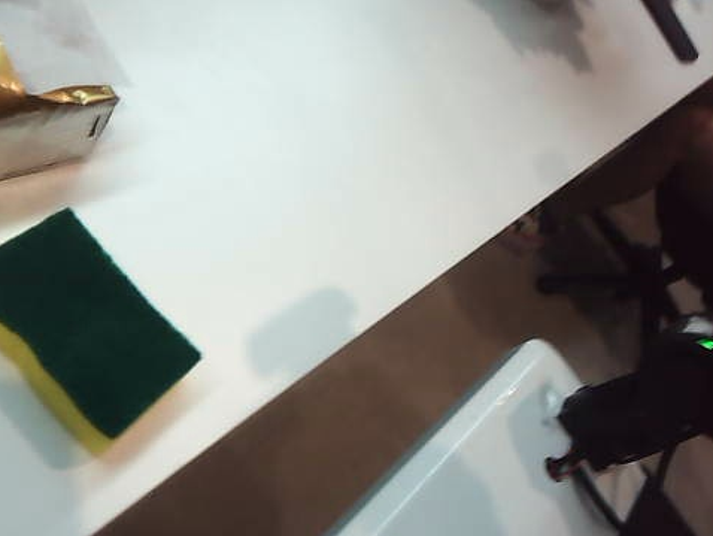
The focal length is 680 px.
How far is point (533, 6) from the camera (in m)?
0.834
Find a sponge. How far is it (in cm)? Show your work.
Location: (46, 294)
Edge pixels: (2, 245), (147, 408)
Size in pixels = √((147 - 2)² + (408 - 245)²) = 218 px
True size ≈ 10.1 cm
Depth = focal length × true size / size in pixels = 680 × 10.1 / 218 = 31.5 cm
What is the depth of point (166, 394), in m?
0.365
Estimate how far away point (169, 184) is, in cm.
42.0
